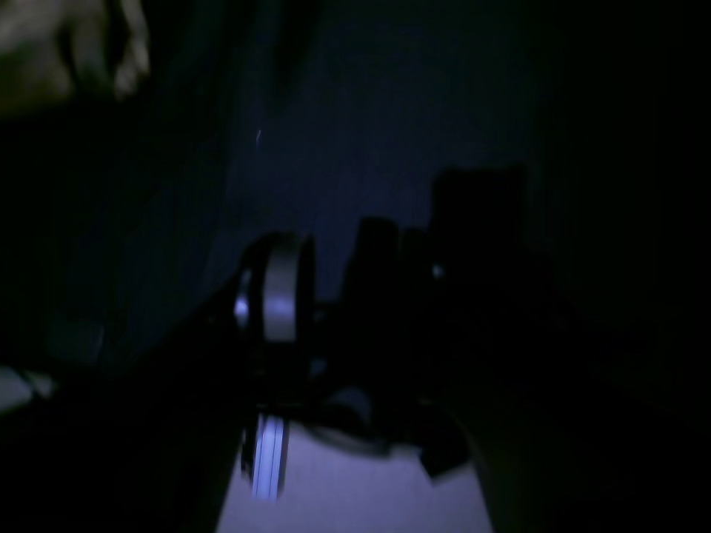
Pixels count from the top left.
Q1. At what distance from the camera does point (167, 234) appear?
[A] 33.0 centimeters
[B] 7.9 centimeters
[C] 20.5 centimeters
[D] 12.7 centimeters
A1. [C]

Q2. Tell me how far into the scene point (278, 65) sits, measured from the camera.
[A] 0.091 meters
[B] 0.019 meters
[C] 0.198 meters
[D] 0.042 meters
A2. [C]

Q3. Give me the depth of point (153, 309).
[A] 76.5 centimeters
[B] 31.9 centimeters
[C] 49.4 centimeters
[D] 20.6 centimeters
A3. [D]

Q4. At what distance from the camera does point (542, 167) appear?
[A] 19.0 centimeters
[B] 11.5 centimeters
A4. [A]

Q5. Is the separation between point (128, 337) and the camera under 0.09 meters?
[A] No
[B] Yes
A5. [A]

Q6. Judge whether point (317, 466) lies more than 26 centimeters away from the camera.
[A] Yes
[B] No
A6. [B]

